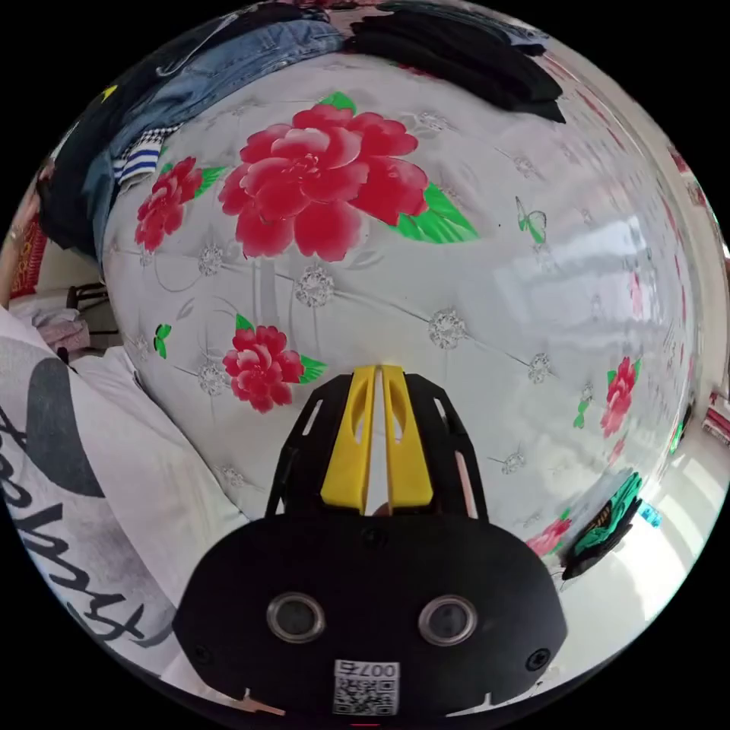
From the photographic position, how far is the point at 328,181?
12.0 centimetres
